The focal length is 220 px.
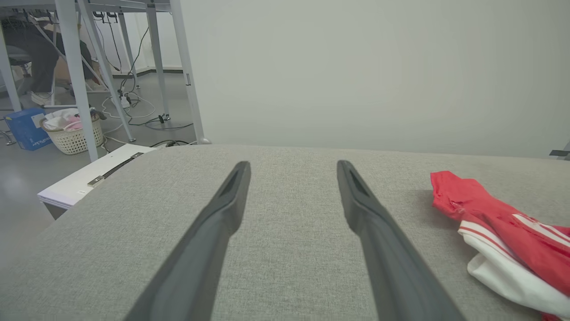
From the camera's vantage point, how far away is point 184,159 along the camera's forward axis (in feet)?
1.369

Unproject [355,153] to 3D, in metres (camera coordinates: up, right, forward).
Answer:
(-0.001, 0.147, 0.447)

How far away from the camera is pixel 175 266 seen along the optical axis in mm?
58

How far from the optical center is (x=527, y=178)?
1.222 ft

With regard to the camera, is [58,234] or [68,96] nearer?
[58,234]

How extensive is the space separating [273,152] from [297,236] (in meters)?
0.214

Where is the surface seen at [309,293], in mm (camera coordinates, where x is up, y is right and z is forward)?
(-133, 24, 203)

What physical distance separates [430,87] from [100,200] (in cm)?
76.9

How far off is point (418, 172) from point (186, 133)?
4.338ft

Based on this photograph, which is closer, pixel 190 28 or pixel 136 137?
pixel 190 28

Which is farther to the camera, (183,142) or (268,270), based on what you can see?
(183,142)

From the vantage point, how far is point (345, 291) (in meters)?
0.204

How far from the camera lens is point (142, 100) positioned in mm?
1928

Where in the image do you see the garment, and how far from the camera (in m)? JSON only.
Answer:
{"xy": [507, 236], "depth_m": 0.212}

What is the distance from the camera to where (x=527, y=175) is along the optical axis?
0.381m

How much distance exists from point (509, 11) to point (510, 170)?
15.12 inches

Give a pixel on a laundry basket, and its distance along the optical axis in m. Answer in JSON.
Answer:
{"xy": [74, 134], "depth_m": 1.051}

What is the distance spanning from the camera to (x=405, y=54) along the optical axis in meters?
0.548

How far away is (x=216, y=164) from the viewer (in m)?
0.395
